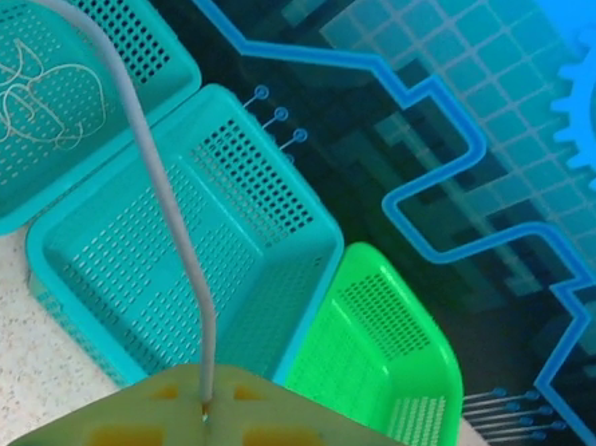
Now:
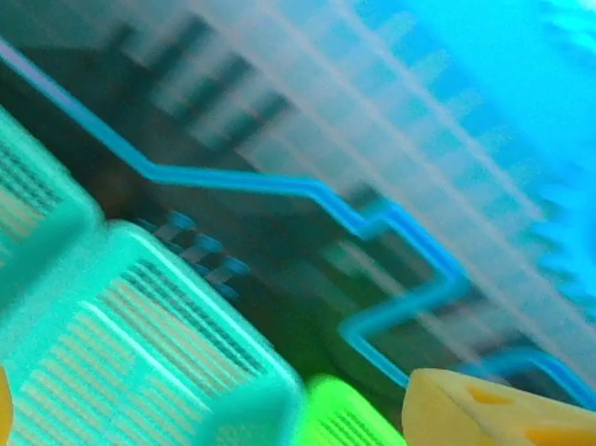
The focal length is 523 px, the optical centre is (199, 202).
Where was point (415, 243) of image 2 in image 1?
[451, 117]
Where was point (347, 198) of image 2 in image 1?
[400, 74]
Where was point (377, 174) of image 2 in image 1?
[427, 53]
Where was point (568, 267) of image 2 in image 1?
[575, 142]
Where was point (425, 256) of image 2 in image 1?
[457, 130]
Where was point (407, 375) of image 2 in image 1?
[431, 248]
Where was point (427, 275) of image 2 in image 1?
[458, 148]
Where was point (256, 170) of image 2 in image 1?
[328, 47]
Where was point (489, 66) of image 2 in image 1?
out of view
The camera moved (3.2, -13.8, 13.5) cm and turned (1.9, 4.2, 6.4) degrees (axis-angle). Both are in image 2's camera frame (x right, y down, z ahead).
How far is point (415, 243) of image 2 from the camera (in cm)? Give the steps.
In image 1: (451, 117)
Lens distortion: small
With the camera's turn undone = (451, 117) rotated by (-1.9, -4.2, -6.4) degrees = (395, 113)
Disparity in y = 113 - 243 = -130 px
Pixels from centre = 113 - 202 = -89 px
Depth = (focal length * move down - pixels from centre * move ahead) / disparity = (523 * (-13.8) - (-89) * 13.5) / (-130) = (-7217.4 - (-1201.5)) / (-130) = -6015.9 / (-130) = 46.3 cm
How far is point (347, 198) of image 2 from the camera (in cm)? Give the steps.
In image 1: (400, 74)
Lens distortion: small
With the camera's turn undone = (400, 74) rotated by (-1.9, -4.2, -6.4) degrees = (342, 76)
Disparity in y = 76 - 198 = -122 px
Pixels from centre = 76 - 202 = -126 px
Depth = (focal length * move down - pixels from centre * move ahead) / disparity = (523 * (-13.8) - (-126) * 13.5) / (-122) = (-7217.4 - (-1701)) / (-122) = -5516.4 / (-122) = 45.2 cm
